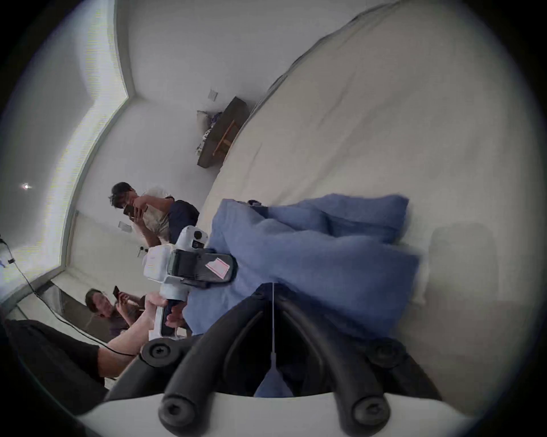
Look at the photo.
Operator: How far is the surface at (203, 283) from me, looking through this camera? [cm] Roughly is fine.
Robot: 19
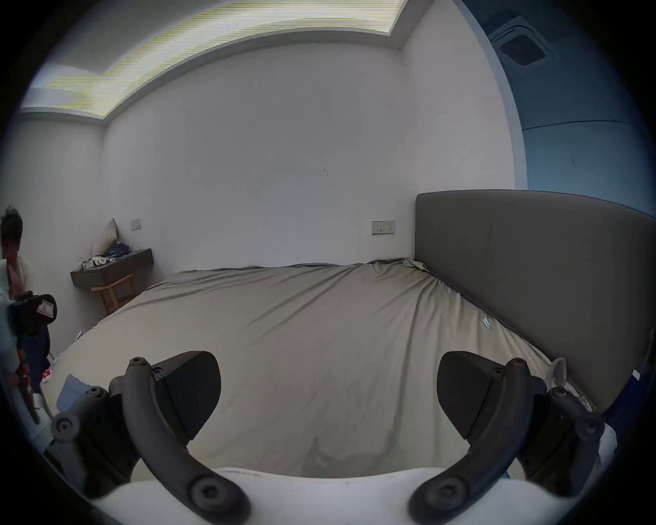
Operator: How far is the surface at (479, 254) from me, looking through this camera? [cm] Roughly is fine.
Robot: 68
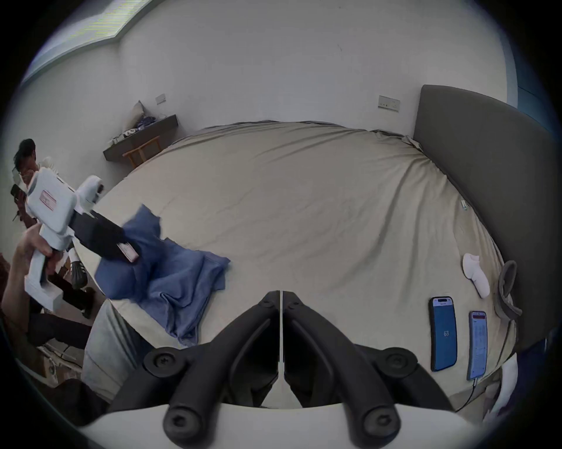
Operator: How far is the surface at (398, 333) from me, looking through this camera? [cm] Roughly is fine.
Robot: 19
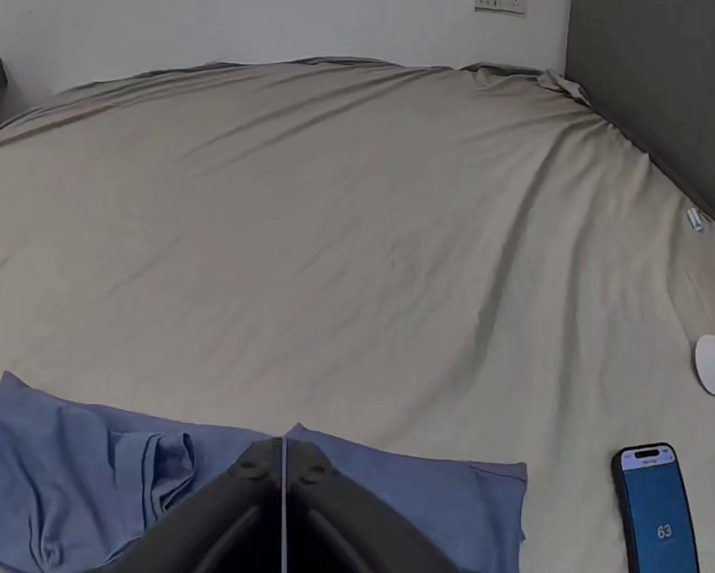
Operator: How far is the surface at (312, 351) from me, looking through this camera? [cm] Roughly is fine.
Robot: 37
